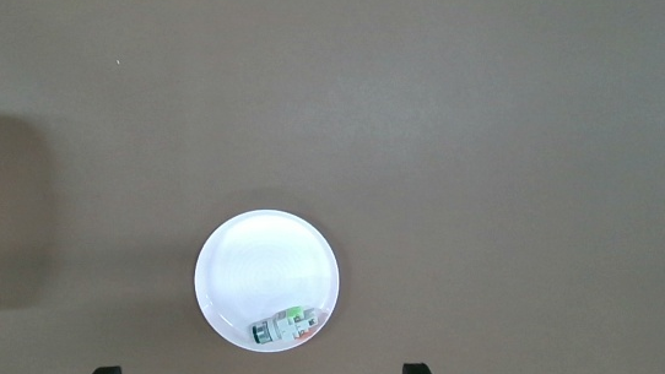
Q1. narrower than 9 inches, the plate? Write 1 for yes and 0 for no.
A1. 1

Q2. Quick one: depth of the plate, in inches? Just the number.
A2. 24.3

